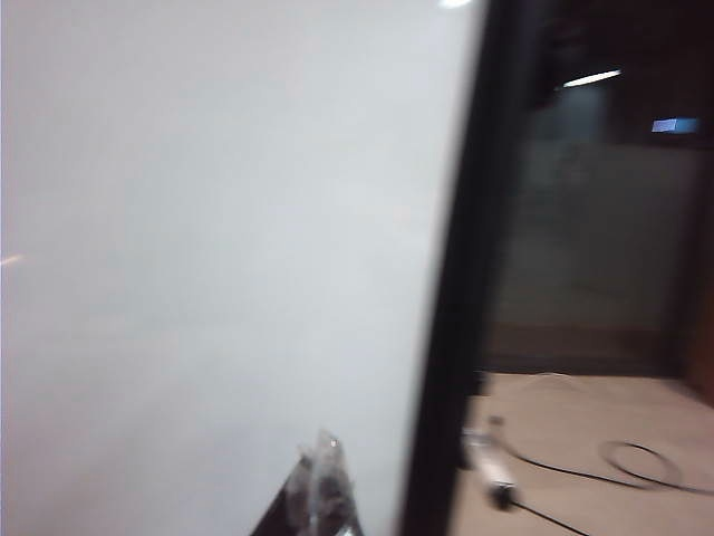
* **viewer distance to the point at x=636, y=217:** 252 centimeters.
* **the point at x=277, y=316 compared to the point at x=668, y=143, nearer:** The point at x=277, y=316.
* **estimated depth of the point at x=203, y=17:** 27 centimeters.
